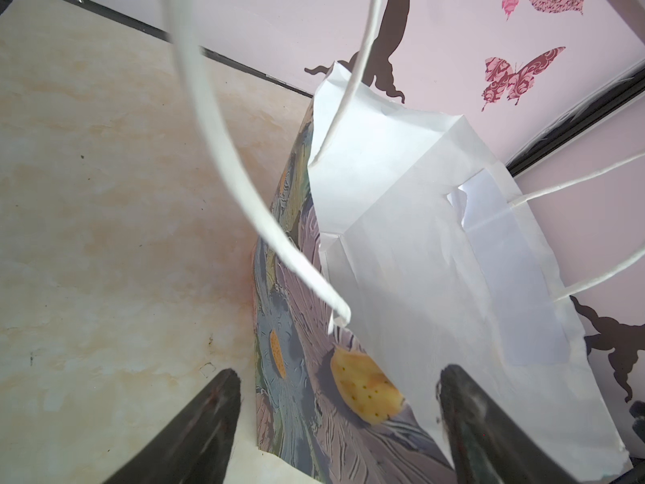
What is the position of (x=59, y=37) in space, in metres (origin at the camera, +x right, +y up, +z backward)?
(-0.359, 0.262, -0.381)

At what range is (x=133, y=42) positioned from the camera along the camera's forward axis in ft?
1.41

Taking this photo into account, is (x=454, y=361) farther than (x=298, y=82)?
No

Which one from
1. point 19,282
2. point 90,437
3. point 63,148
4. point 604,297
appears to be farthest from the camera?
point 604,297

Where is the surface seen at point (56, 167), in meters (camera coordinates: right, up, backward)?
(-0.297, 0.078, -0.319)

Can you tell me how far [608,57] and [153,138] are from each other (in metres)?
0.96

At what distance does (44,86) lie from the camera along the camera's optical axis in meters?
0.35

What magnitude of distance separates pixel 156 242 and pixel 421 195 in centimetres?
30.1

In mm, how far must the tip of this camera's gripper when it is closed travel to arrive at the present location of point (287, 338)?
82

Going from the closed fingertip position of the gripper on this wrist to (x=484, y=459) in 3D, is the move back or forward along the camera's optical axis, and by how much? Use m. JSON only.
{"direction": "back", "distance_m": 0.028}

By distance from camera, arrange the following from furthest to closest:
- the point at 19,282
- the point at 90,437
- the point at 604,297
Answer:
the point at 604,297, the point at 19,282, the point at 90,437

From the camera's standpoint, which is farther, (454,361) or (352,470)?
(454,361)

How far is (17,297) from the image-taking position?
0.27m

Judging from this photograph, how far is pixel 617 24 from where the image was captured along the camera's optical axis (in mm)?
513

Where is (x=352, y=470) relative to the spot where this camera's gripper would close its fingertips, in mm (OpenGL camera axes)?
(8, -40, -18)

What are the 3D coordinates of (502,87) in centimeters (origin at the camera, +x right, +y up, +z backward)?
(44.8, 36.0, -63.2)

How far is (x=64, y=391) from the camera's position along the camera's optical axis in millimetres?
254

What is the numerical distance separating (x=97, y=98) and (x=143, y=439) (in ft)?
1.27

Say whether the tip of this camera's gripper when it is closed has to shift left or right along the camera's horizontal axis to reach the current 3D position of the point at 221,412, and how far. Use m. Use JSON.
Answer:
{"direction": "left", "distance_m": 0.035}

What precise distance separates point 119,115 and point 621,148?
1.05 m

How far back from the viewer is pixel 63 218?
303 mm

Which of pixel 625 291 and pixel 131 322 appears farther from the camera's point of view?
pixel 625 291

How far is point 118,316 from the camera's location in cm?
28.8

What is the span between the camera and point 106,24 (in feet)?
1.38

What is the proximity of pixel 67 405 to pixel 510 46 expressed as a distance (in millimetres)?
874

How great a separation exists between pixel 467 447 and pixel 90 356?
1.061ft

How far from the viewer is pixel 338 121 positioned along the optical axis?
183 millimetres
